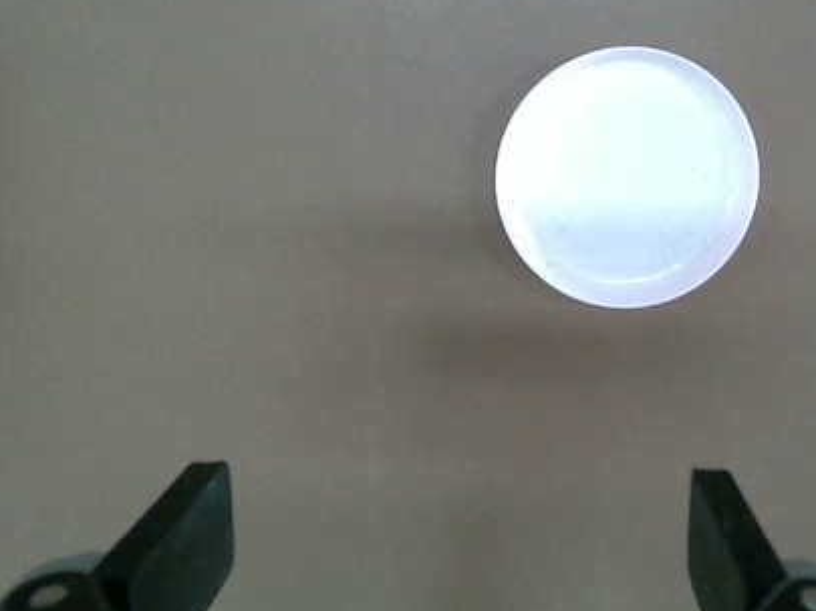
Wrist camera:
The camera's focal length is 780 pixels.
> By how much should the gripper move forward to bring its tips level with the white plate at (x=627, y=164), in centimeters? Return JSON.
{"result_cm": 40.0}
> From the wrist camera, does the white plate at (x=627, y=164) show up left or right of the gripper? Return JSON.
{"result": "right"}
